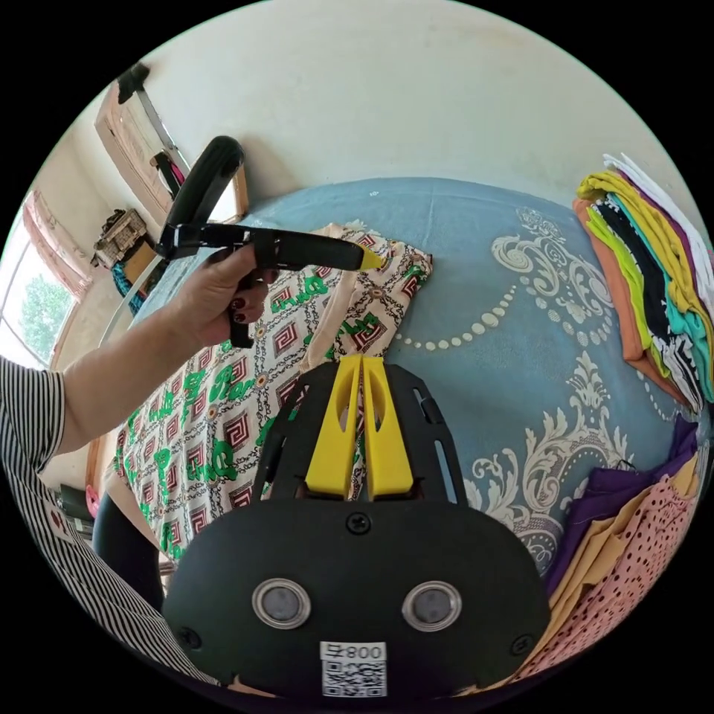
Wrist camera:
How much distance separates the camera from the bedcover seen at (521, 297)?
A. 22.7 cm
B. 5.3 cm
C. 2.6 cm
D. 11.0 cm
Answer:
A. 22.7 cm
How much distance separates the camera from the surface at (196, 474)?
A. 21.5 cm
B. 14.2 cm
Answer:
A. 21.5 cm
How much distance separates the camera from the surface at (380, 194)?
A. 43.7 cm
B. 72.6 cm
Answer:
A. 43.7 cm
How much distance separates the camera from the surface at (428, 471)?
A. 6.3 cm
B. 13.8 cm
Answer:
A. 6.3 cm
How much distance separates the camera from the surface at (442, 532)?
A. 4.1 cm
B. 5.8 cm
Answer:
A. 4.1 cm
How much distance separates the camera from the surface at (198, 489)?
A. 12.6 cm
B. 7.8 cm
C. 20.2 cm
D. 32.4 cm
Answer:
C. 20.2 cm
